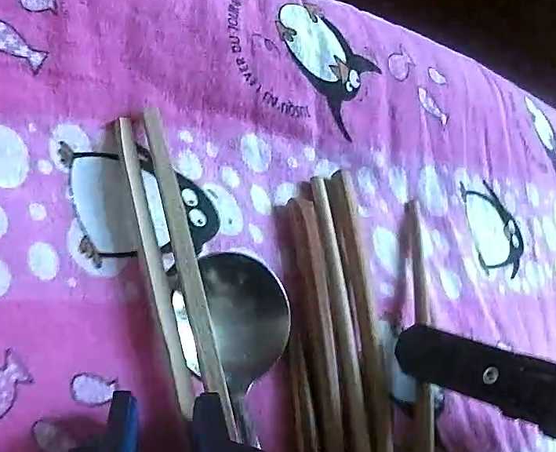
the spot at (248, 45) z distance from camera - 19 centimeters.
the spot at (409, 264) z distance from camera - 21 centimeters.
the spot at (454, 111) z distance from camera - 25 centimeters.
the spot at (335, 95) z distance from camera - 21 centimeters.
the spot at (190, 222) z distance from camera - 17 centimeters.
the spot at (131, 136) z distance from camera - 17 centimeters.
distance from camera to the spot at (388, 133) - 22 centimeters.
